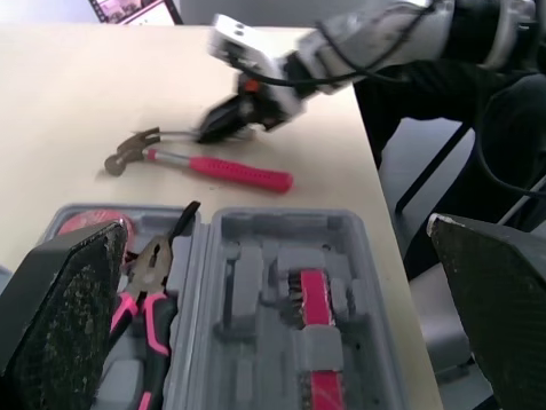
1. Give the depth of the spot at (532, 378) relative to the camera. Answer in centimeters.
Roughly 7.3 centimeters from the viewpoint.
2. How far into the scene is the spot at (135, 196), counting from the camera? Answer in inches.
Maybe 15.4 inches.
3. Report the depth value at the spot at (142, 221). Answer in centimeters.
It's 34.9 centimeters away.
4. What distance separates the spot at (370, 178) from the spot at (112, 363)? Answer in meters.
It's about 0.277 meters.
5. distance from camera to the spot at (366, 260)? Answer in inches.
12.9 inches.
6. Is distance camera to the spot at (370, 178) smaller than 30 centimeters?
no
